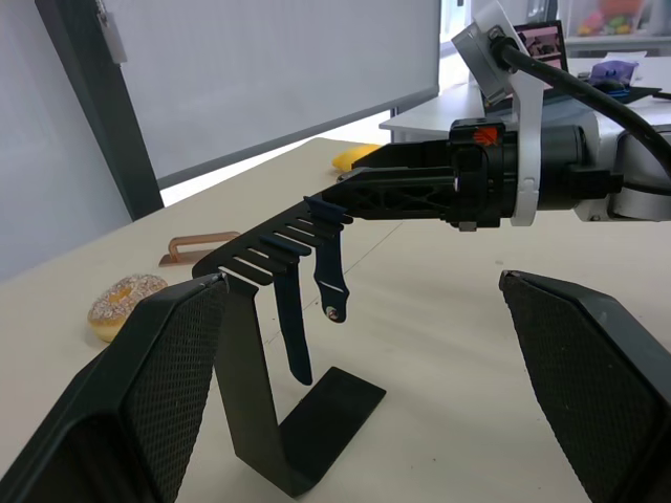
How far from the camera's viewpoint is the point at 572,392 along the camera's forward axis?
0.242ft

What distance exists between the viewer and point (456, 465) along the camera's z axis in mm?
288

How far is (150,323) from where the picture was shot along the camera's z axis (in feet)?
0.23

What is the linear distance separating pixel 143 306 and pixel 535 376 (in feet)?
0.27

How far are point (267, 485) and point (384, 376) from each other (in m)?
0.13

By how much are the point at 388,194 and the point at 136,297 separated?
0.34 m

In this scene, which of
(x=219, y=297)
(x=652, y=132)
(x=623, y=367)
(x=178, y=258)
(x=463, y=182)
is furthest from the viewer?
(x=178, y=258)

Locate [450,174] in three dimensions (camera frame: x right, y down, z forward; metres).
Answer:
(0.062, -0.040, 0.219)

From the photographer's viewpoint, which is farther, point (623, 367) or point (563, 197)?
point (563, 197)

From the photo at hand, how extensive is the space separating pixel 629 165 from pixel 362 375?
261mm

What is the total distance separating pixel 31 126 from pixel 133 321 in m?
0.81

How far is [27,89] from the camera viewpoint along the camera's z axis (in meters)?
0.67

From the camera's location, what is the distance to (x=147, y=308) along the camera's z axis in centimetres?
7.3

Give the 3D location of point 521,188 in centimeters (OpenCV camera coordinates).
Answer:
(9.9, -3.3, 21.6)

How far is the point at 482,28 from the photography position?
0.19 metres

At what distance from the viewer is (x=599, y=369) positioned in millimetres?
66

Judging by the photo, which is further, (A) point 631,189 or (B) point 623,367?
(A) point 631,189

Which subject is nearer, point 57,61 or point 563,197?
point 563,197

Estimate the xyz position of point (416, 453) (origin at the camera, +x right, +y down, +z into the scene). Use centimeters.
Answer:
(6.1, 15.0, 30.1)

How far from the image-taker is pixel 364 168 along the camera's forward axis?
0.797ft

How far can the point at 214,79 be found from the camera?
0.88 meters

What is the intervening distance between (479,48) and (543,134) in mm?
61

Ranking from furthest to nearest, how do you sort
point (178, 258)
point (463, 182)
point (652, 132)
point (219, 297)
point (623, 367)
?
point (178, 258)
point (463, 182)
point (652, 132)
point (219, 297)
point (623, 367)
